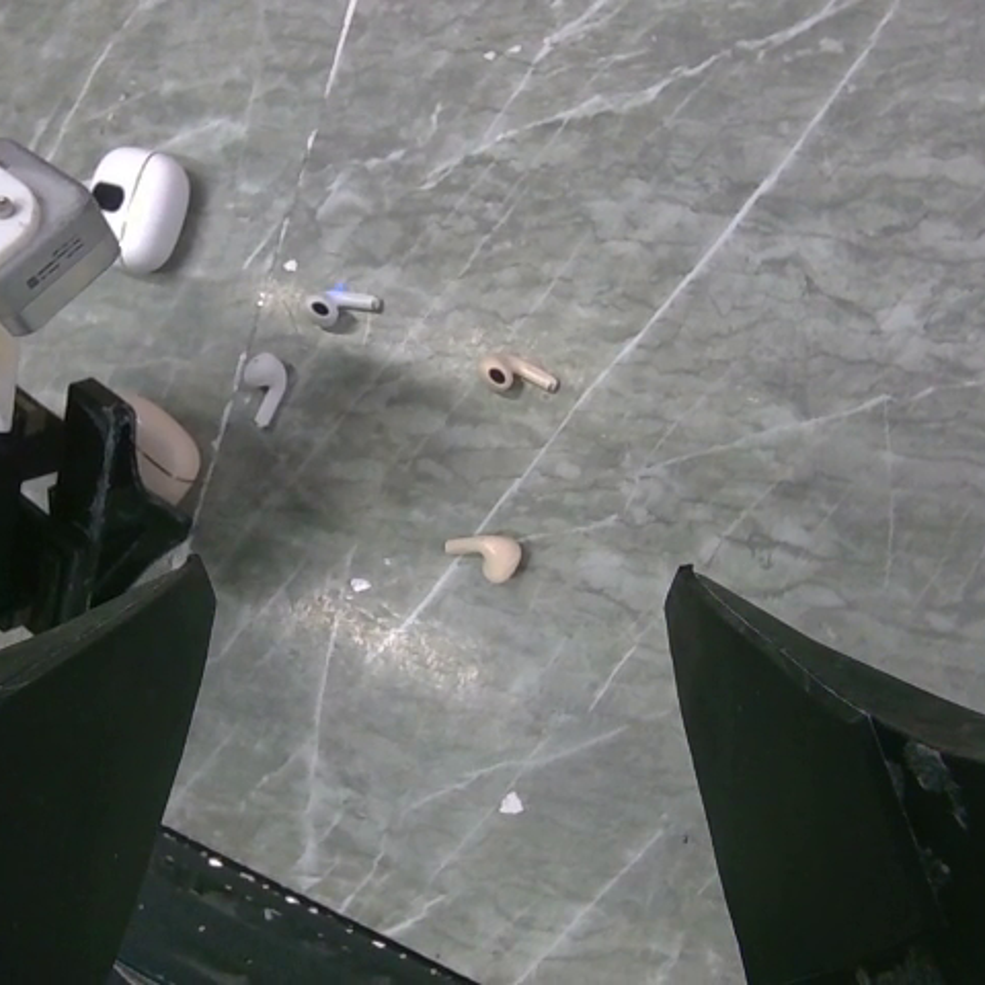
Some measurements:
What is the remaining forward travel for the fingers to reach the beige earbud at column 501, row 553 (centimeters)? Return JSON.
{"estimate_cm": 9.9}
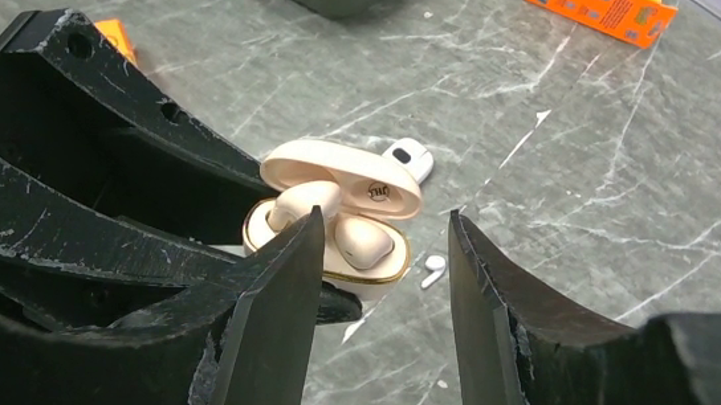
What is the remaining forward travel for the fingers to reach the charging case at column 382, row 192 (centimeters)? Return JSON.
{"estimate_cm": 2.3}
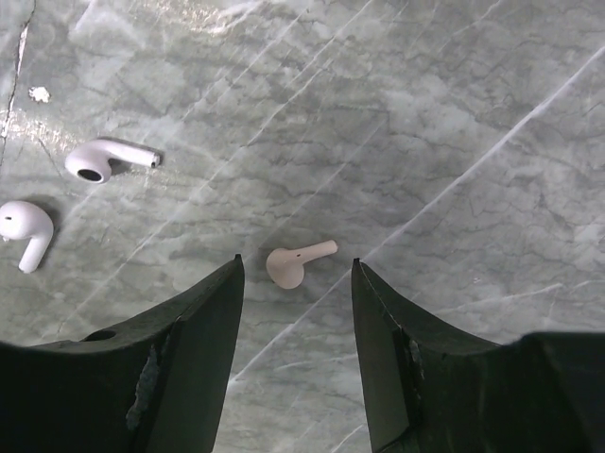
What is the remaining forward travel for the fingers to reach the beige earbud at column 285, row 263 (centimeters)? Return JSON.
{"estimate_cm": 0.6}
